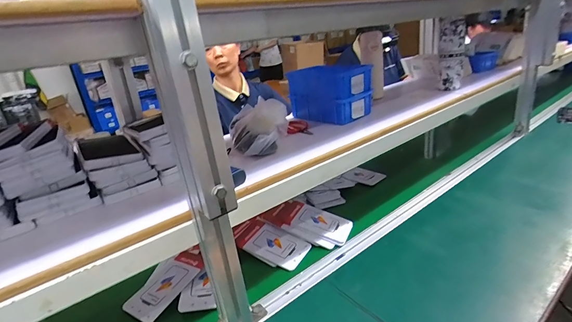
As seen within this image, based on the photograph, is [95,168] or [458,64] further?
[458,64]

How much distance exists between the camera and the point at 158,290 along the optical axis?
1.966ft

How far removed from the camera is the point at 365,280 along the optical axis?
582 mm

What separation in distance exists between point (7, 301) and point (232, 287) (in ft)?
0.852

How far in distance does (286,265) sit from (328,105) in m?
0.376

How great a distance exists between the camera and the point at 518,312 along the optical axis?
48.6 centimetres

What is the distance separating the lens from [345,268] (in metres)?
0.617

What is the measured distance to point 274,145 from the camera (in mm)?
609

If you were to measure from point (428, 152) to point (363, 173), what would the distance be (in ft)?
1.143

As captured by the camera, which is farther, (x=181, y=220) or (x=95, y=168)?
(x=95, y=168)

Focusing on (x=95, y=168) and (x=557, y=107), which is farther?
(x=557, y=107)

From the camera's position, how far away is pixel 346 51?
180.9 cm

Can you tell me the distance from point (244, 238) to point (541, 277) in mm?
560

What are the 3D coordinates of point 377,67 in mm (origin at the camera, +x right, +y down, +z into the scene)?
(276, -279, 938)

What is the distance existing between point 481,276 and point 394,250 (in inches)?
6.10

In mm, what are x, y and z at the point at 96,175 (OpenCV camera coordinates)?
(-299, 23, 494)

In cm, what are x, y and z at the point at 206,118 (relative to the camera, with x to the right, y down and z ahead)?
(-8.8, -4.7, 34.5)

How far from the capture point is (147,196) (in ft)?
1.682

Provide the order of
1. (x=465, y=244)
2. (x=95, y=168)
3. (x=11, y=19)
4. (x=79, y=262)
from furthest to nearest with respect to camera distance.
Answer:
(x=465, y=244) > (x=95, y=168) > (x=79, y=262) > (x=11, y=19)

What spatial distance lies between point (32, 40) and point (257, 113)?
0.343 metres

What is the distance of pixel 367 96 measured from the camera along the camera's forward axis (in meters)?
0.781

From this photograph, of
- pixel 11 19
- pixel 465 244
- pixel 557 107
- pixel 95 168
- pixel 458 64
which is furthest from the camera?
pixel 557 107

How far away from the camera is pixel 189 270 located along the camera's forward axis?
0.626 metres
